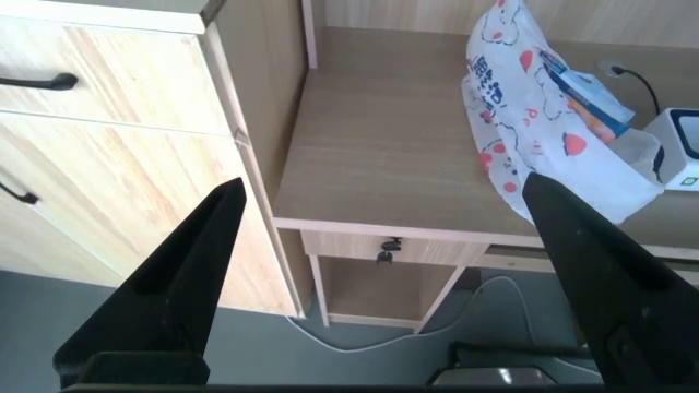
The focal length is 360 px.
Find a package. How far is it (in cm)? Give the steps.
Position in the image: (532, 135)
Edge pixels: (485, 167), (570, 103)
Span in the image = √((570 - 485)² + (167 - 103)²) = 106 px
Actual span ≈ 13.2 cm
Distance = focal length · actual span / span in the image = 360 · 13.2 / 106 = 44.8 cm
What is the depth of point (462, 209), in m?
0.506
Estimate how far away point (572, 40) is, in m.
0.738
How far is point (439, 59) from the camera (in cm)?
70.0
